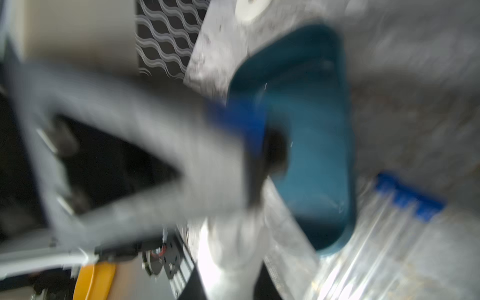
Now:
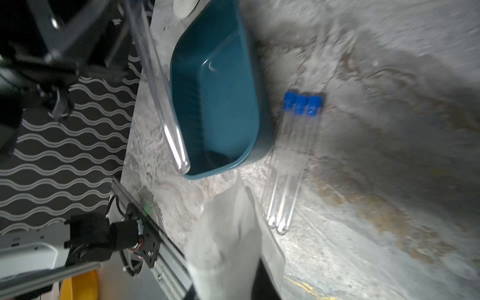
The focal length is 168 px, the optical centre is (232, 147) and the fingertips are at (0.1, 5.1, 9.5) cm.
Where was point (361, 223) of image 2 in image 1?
out of view
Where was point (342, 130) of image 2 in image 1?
[465, 258]
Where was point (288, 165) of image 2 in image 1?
[368, 261]
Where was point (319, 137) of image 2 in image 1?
[426, 248]
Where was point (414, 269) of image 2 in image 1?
out of view
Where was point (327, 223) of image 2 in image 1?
out of view
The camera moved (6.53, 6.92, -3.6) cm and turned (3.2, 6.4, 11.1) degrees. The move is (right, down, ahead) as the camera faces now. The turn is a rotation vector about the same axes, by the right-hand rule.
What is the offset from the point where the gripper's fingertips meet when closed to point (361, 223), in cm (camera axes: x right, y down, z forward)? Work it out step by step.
Match in image 1: out of view, so can't triangulate
Estimated depth: about 16.3 cm
Right of the camera: about 12.6 cm
Down from the camera: about 6.9 cm
From the fingertips = (right, down, depth) - fingertips = (12.6, 6.9, 16.3) - (0.1, 5.1, 9.5) = (12.5, 1.8, 6.8) cm
Between the fingers? no
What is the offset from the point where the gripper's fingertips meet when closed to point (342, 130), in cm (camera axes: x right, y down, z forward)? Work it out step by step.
Match in image 1: (465, 258)
Lens distortion: small
Without the rotation = (465, 258) rotated by (-3.2, -6.4, -11.1) degrees = (438, 214)
Shift in x = 438 - 342 = 96 px
Pixels from centre = 438 - 232 = 206 px
Depth = (focal length * move right - pixels from centre * move ahead) / shift = (168 * 6.53 - 206 * (-3.6)) / 96 = (1097.04 - (-741.6)) / 96 = 1838.64 / 96 = 19.2 cm
Right of the camera: about 12.5 cm
Down from the camera: about -1.7 cm
From the fingertips = (right, down, depth) - fingertips = (12.5, -1.7, 19.2) - (0.1, 5.1, 9.5) = (12.4, -6.8, 9.7) cm
Between the fingers? no
